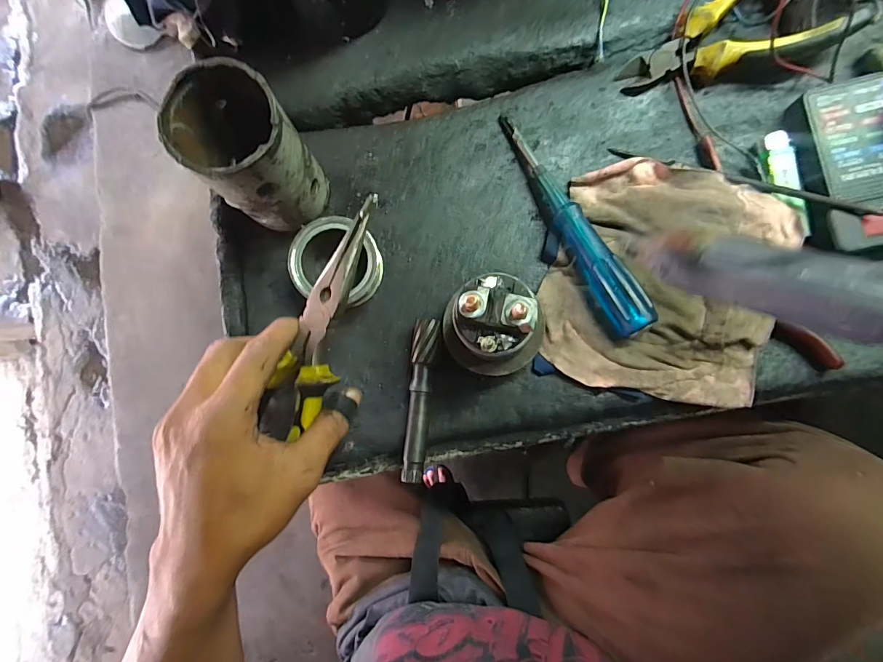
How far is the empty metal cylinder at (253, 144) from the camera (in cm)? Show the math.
Edge pixels: (187, 66), (292, 230)
Real size across the line of sight ≈ 13.5 cm
Apparent size = √((292 - 187)² + (230 - 66)²) = 195 px
Focal length ≈ 410 px
Depth = focal length · real size / apparent size = 410 · 13.5 / 195 = 28.4 cm
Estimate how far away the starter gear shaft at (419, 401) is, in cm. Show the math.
Edge pixels: (427, 319), (408, 484)
Real size across the line of sight ≈ 12.4 cm
Apparent size = √((427 - 408)² + (484 - 319)²) = 166 px
Depth = focal length · real size / apparent size = 410 · 12.4 / 166 = 30.6 cm
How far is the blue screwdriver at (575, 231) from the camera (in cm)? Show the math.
Edge pixels: (498, 121), (639, 332)
Real size across the line of sight ≈ 18.6 cm
Apparent size = √((639 - 498)² + (332 - 121)²) = 254 px
Depth = focal length · real size / apparent size = 410 · 18.6 / 254 = 30.0 cm
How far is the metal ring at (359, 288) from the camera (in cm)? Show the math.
Edge pixels: (287, 261), (382, 261)
Real size across the line of sight ≈ 7.3 cm
Apparent size = 382 - 287 = 95 px
Depth = focal length · real size / apparent size = 410 · 7.3 / 95 = 31.5 cm
